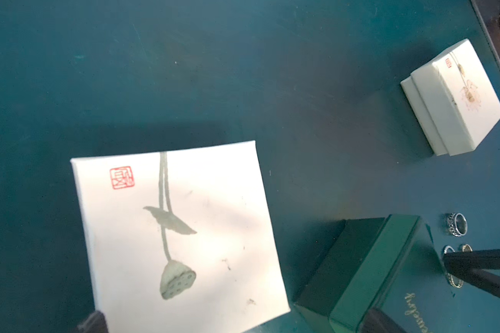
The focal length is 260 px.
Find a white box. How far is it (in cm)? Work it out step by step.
Pixel: (187, 279)
Edge pixels: (90, 271), (274, 246)
Apparent span = √((274 - 90)² + (271 - 246)²) = 186 px
Actual span ≈ 8.3 cm
Depth = focal length · actual span / apparent span = 260 · 8.3 / 186 = 11.6 cm
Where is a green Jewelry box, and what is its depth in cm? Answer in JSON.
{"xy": [381, 268], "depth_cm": 14.8}
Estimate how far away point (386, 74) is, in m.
0.256
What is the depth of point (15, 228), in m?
0.119
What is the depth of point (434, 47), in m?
0.302
